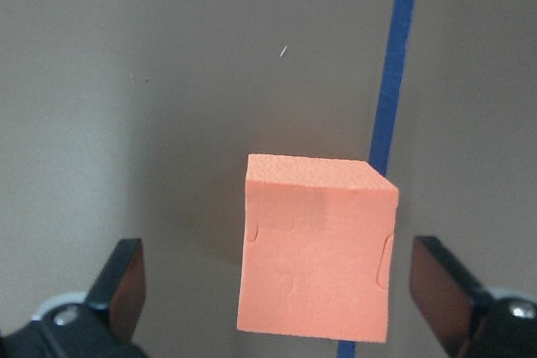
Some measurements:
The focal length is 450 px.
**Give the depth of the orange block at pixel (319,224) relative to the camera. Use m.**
I'd estimate 0.170 m.

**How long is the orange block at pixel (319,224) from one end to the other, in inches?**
I make the orange block at pixel (319,224) about 3.2 in.

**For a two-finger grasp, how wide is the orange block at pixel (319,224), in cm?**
Around 5.6 cm across.

